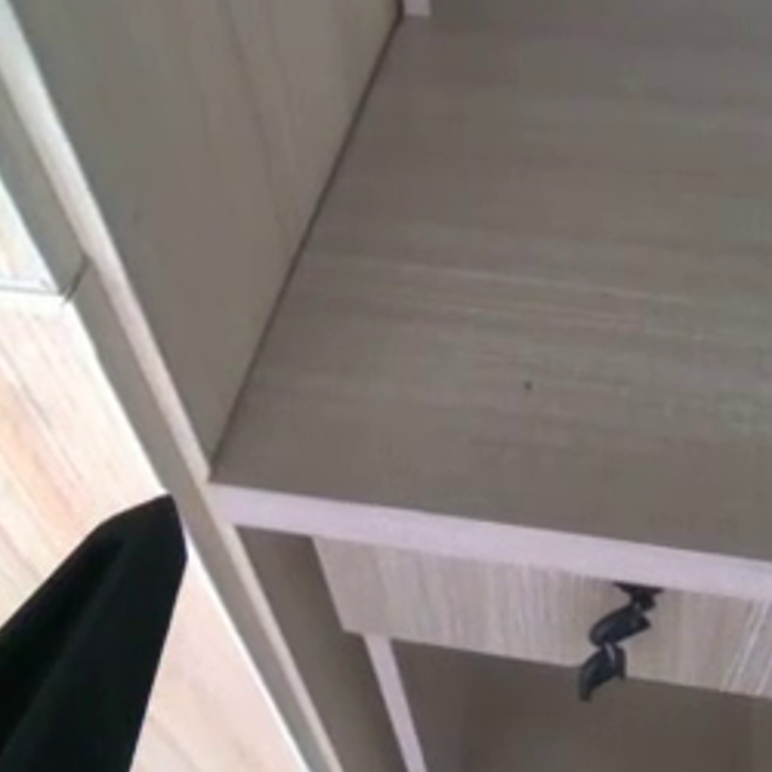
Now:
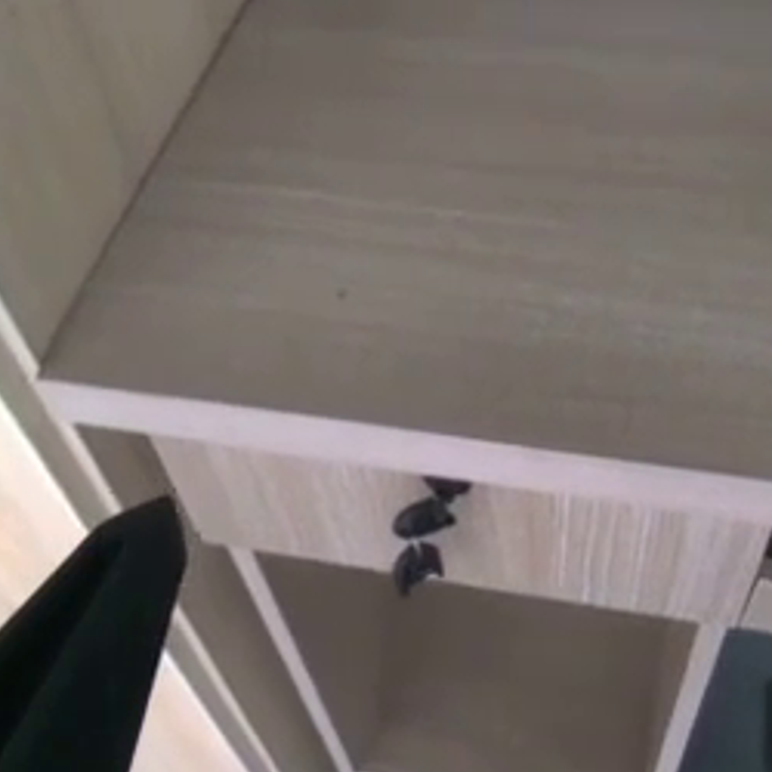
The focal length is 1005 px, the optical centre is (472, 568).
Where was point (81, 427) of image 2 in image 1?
[242, 529]
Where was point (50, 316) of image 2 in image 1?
[219, 417]
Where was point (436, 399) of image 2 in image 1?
[649, 508]
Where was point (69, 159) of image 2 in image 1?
[241, 246]
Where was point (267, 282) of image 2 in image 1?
[446, 373]
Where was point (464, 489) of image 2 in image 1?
[655, 593]
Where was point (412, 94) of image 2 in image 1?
[572, 161]
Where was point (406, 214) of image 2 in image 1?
[585, 296]
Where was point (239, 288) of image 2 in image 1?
[417, 380]
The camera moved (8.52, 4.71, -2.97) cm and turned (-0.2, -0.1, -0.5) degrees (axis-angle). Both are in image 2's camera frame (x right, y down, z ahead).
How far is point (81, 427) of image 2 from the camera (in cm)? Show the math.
Same point in image 1: (242, 529)
Lens distortion: small
Corrected for the turn = (242, 529) rotated by (0.2, 0.1, 0.5) degrees = (244, 524)
Disparity in x = 244 − 81 = 163 px
Pixels from centre = 244 − 472 = -228 px
Depth = (focal length × move right − pixels from centre × move ahead) ÷ disparity = (1005 × 8.52 − (-228) × (-2.97)) ÷ 163 = (8562.6 − 677.16) ÷ 163 = 7885.44 ÷ 163 = 48.4 cm
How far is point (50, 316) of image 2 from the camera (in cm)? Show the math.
Same point in image 1: (219, 417)
Lens distortion: small
Corrected for the turn = (219, 417) rotated by (0.2, 0.1, 0.5) degrees = (222, 411)
Disparity in x = 222 − 50 = 172 px
Pixels from centre = 222 − 472 = -250 px
Depth = (focal length × move right − pixels from centre × move ahead) ÷ disparity = (1005 × 8.52 − (-250) × (-2.97)) ÷ 172 = (8562.6 − 742.5) ÷ 172 = 7820.1 ÷ 172 = 45.5 cm
